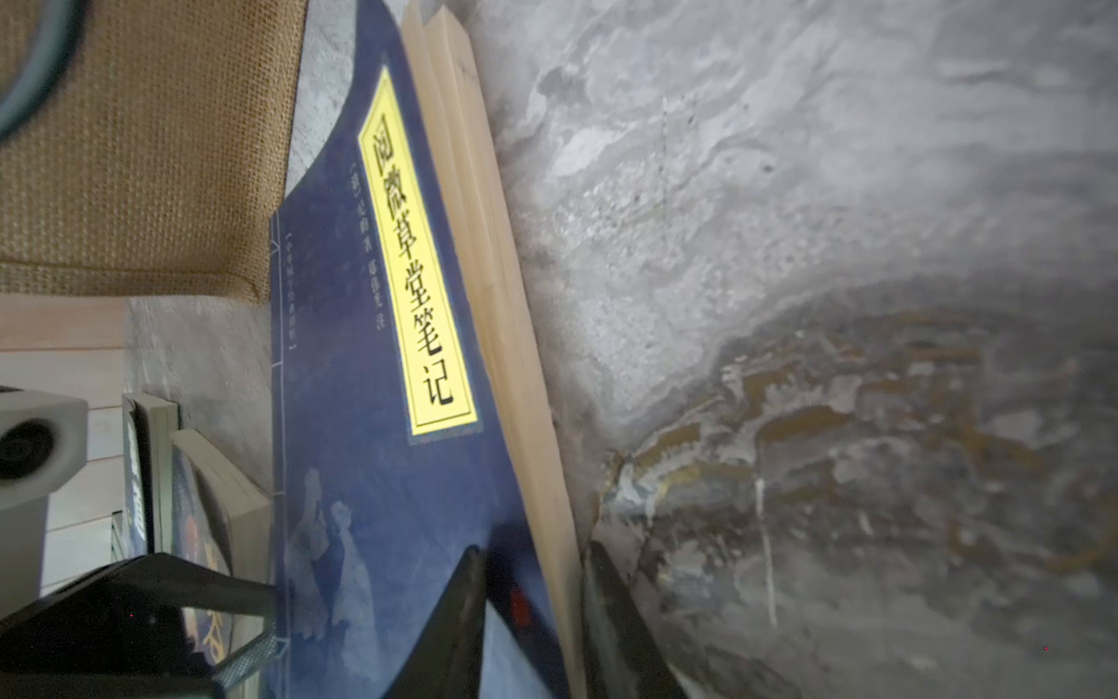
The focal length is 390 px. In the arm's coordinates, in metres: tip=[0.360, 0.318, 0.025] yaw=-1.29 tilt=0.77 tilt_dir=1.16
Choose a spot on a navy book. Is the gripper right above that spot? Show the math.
Navy book: at (397, 489)
Spot straight below the gripper: (540, 568)
Error right in the image ~ -0.049 m
Error up in the image ~ 0.010 m
Image right, in the arm's axes = (cos(yaw), sin(yaw)) = (cos(-1.29), sin(-1.29)) = (0.277, -0.961)
Image up, in the arm's axes = (-sin(yaw), cos(yaw)) = (0.961, 0.277)
Move = error right * image right + error up * image up = -0.049 * (0.277, -0.961) + 0.010 * (0.961, 0.277) = (-0.004, 0.050) m
Goal = tip + move = (0.360, 0.318) + (-0.004, 0.050) = (0.356, 0.368) m
Distance to move = sqrt((-0.004)**2 + 0.050**2) = 0.050 m
Lined up (within 0.02 m)? 0.050 >= 0.02, so no
